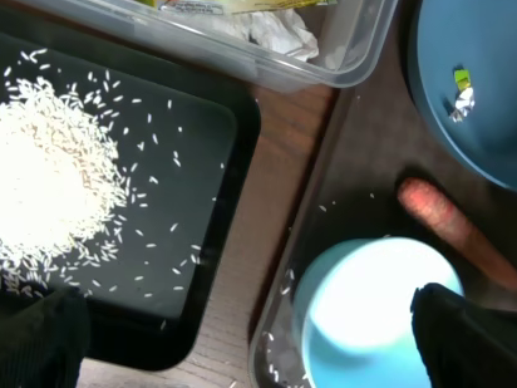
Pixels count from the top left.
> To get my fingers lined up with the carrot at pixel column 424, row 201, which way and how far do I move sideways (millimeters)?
126 mm right.
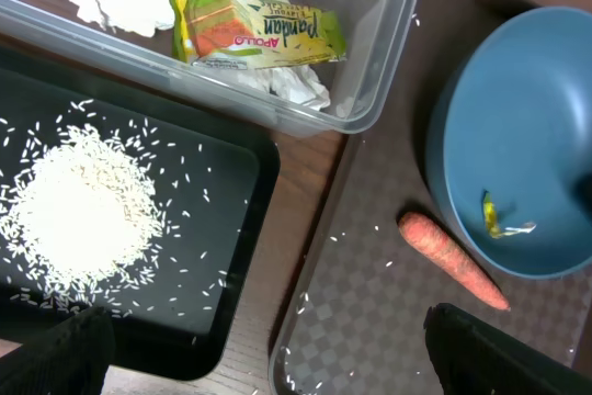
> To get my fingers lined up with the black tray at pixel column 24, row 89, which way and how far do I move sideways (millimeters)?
185 mm left.
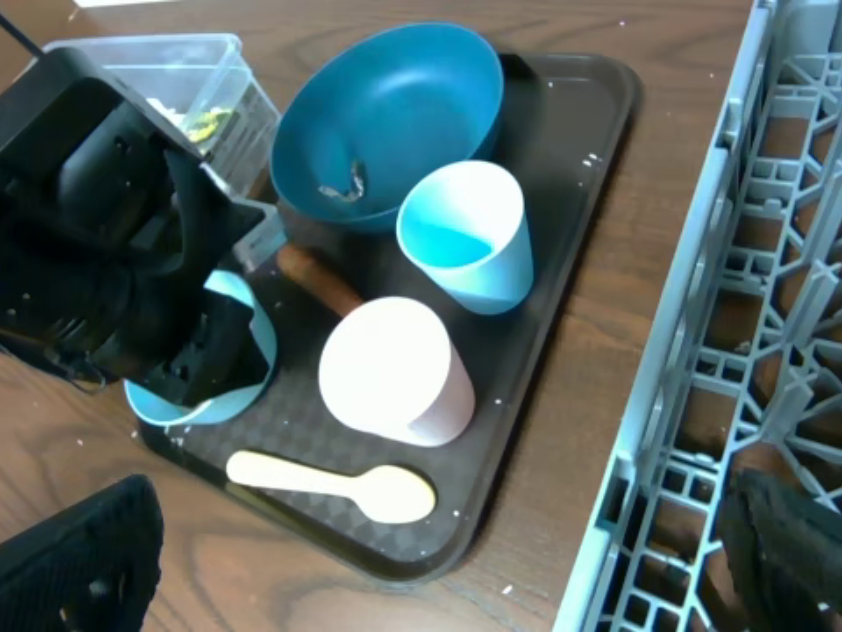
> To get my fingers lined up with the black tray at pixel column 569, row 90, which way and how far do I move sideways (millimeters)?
108 mm right.
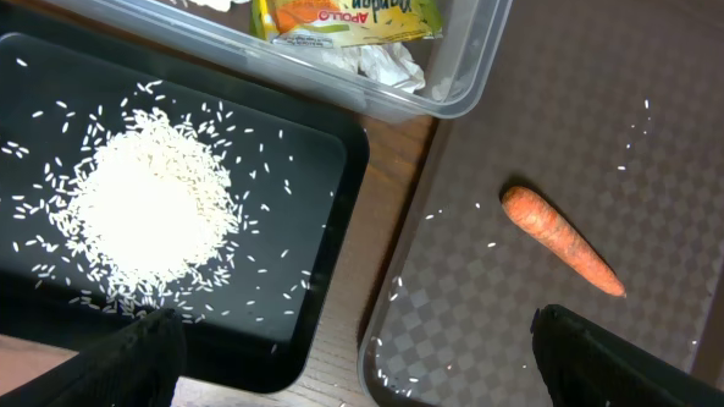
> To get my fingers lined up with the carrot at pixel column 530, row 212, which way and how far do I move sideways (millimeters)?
133 mm right.
